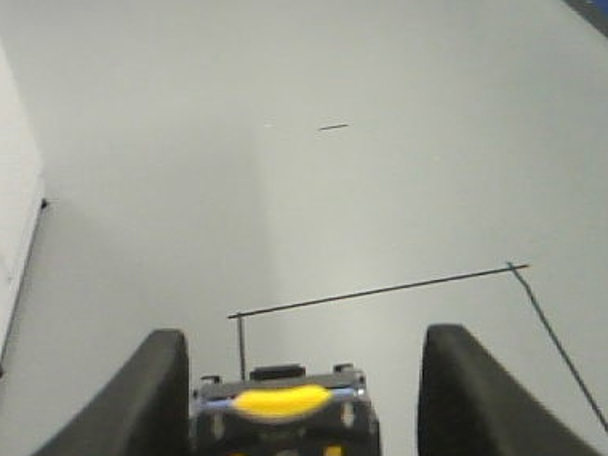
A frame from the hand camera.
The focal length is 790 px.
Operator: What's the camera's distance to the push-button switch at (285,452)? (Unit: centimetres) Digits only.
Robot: 10.9
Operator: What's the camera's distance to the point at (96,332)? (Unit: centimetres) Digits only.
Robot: 168.1
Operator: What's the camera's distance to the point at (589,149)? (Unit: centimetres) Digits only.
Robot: 201.4
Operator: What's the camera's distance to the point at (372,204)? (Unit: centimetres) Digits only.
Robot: 193.3
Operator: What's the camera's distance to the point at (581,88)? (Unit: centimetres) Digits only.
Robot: 228.0
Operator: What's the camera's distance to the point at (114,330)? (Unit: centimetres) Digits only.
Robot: 167.9
